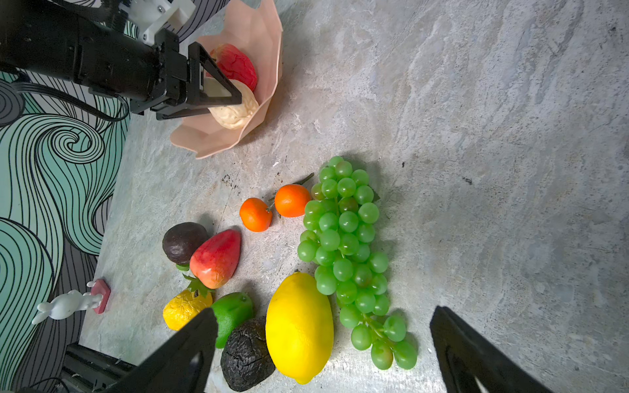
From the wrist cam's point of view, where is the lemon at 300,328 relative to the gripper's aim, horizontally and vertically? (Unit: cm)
left: 1.8 and down: 9.5

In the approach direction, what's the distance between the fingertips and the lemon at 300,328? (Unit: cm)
5.9

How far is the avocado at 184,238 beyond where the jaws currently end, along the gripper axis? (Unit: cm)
19.4

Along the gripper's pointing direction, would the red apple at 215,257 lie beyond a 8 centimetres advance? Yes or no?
yes

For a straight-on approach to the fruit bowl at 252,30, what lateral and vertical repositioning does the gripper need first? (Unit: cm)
left: 11.2 and up: 14.9

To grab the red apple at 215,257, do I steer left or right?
left

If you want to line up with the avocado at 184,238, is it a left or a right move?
left

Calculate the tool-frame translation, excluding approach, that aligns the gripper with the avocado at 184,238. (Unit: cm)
left: 19.5 and down: 10.7

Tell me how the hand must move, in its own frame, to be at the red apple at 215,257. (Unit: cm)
left: 13.7, down: 11.0 and forward: 16.0

